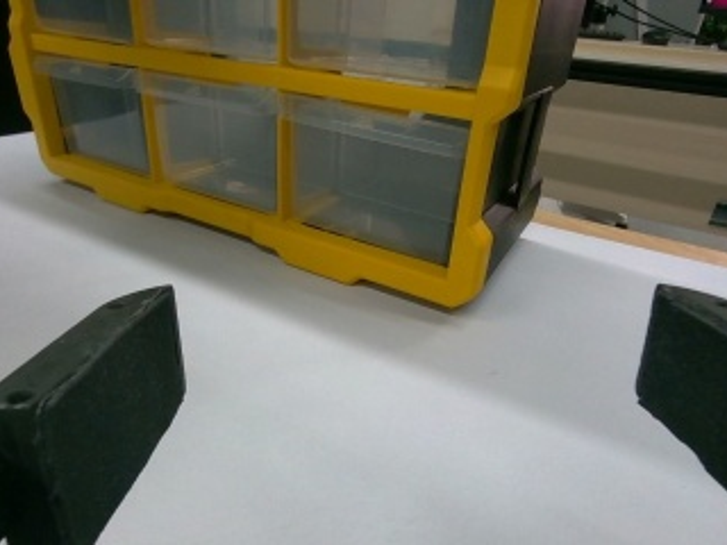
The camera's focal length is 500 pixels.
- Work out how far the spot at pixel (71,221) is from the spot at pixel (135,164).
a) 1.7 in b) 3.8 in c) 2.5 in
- c
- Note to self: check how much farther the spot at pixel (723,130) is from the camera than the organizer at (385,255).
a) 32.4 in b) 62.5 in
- a
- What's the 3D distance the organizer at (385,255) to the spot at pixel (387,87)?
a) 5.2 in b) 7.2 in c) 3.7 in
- c
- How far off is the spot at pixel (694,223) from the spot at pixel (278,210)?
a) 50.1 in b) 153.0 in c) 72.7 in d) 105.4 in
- a
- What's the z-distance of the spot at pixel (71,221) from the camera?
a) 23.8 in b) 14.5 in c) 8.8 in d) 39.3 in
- b
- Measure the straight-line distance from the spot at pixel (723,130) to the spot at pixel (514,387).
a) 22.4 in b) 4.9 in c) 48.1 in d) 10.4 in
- c
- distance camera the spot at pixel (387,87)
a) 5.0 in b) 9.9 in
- b
